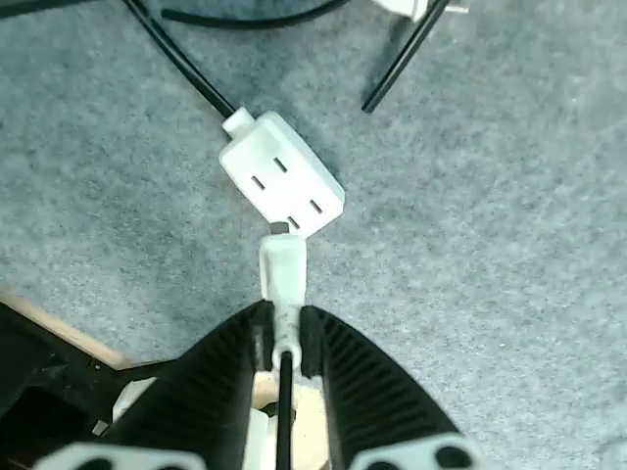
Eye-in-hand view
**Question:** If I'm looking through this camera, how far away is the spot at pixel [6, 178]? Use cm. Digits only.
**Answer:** 19.4

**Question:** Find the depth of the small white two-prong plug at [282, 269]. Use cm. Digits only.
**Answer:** 13.2

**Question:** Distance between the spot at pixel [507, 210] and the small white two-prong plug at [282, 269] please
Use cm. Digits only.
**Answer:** 11.4

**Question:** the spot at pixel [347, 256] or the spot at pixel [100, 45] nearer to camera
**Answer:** spot at pixel [100, 45]

